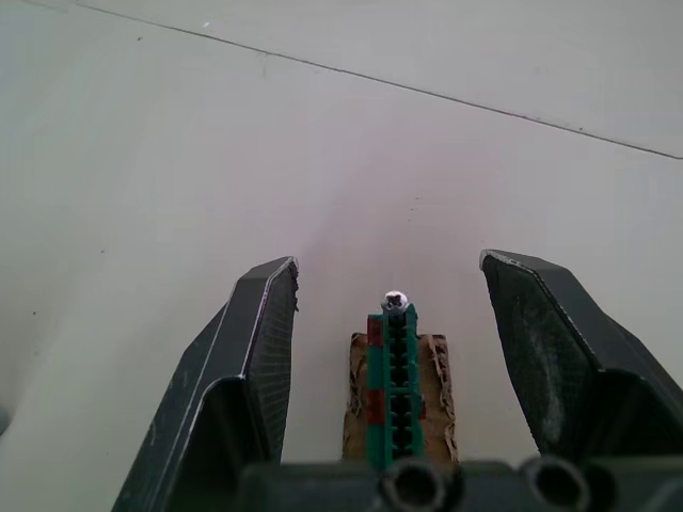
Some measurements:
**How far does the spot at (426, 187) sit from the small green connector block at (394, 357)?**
65mm

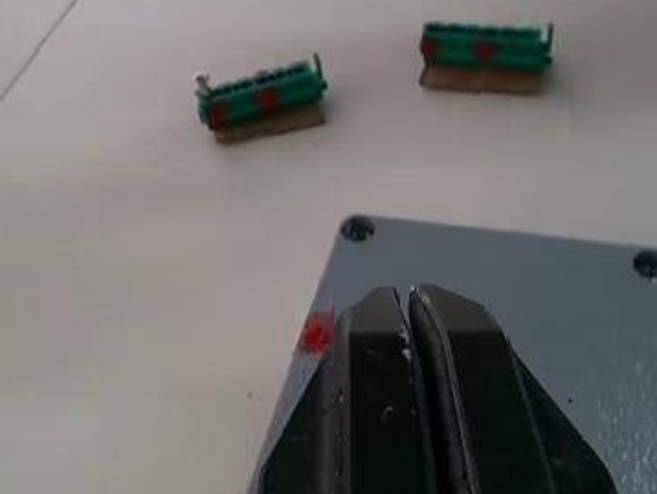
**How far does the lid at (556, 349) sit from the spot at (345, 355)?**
75mm

